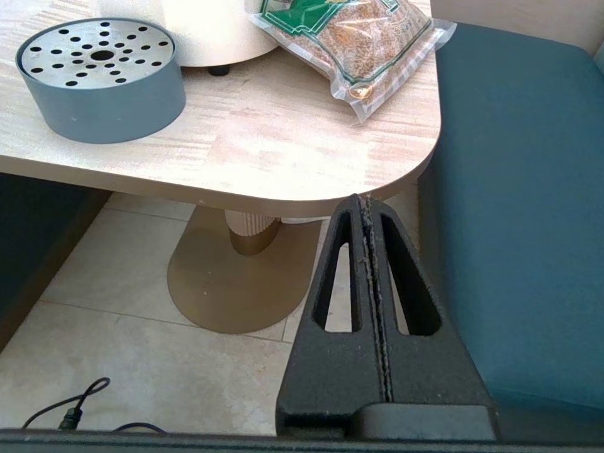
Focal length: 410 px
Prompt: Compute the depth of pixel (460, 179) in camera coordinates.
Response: 76.3 centimeters

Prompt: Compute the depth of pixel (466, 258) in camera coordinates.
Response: 64.9 centimeters

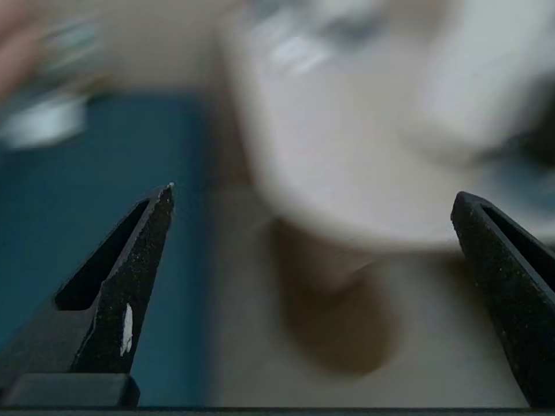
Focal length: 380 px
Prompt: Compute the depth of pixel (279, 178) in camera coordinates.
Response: 48.2 centimeters

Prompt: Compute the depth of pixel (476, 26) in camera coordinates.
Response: 50.2 centimeters

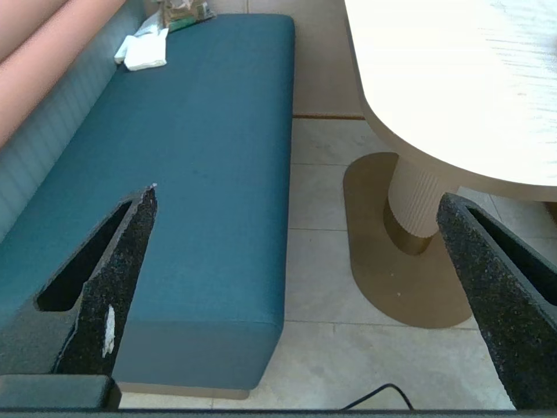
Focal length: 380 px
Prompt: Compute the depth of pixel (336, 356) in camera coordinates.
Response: 93.3 centimeters

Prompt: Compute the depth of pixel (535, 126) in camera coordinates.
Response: 40.6 centimeters

